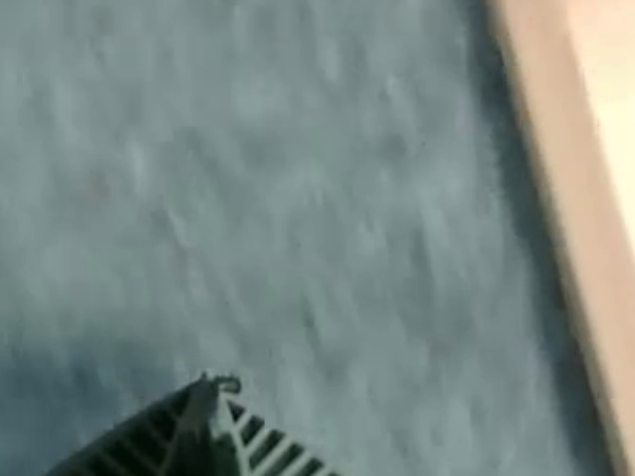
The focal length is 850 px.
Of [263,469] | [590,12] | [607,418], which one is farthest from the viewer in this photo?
[590,12]

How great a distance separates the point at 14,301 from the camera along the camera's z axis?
0.154 m

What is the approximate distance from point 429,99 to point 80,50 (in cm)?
6.9

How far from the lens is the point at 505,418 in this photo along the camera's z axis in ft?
0.482

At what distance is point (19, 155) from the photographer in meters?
0.162

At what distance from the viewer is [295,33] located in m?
0.167

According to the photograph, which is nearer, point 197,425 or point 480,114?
point 197,425

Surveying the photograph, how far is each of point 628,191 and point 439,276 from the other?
0.116 feet

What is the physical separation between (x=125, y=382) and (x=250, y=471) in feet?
0.170

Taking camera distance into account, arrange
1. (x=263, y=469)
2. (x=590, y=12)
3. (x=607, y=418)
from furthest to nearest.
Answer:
(x=590, y=12) → (x=607, y=418) → (x=263, y=469)

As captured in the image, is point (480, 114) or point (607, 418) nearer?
point (607, 418)

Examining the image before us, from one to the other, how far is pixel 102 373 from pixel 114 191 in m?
0.035

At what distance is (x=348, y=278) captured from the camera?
0.506 feet

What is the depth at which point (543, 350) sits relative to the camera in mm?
150

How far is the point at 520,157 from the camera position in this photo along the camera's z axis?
0.523ft

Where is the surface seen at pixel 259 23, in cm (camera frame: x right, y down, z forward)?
(-1.1, -4.2, 16.8)

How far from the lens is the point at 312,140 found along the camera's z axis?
161mm

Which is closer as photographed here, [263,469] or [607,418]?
[263,469]

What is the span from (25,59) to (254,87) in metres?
0.047

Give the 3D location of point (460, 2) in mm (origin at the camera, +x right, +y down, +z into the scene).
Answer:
(27, -44, 168)

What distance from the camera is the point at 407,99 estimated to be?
0.163 m

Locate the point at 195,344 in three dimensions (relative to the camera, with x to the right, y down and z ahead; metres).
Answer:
(-0.022, 0.019, 0.151)
